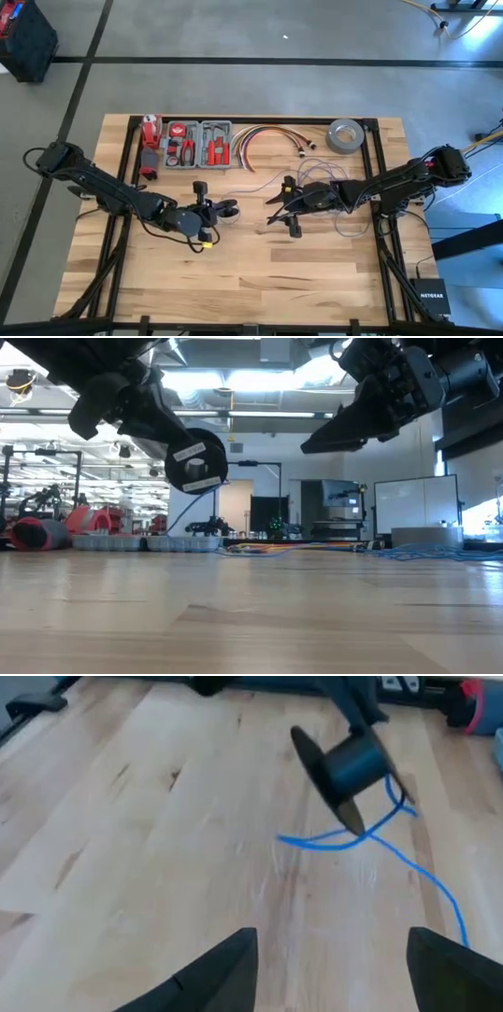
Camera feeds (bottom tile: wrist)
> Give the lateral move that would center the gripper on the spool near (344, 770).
right by 12mm
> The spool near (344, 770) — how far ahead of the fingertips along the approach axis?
98mm
